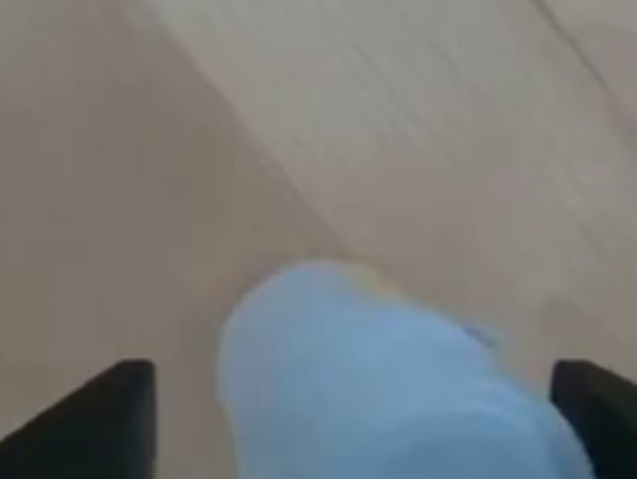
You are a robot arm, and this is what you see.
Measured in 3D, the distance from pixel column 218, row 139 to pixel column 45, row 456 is 0.07 meters.
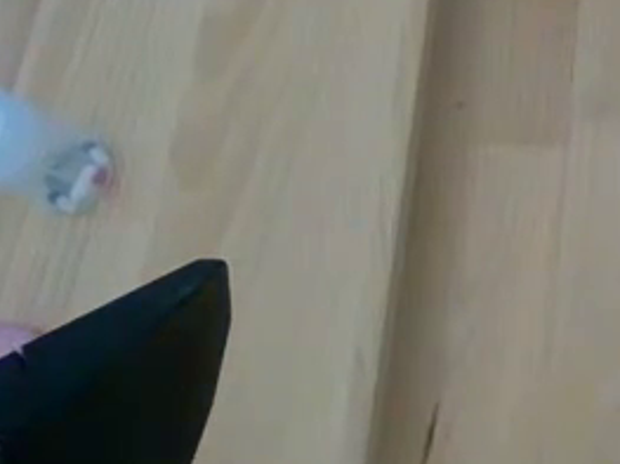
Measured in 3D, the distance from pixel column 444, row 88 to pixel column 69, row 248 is 0.18 meters.
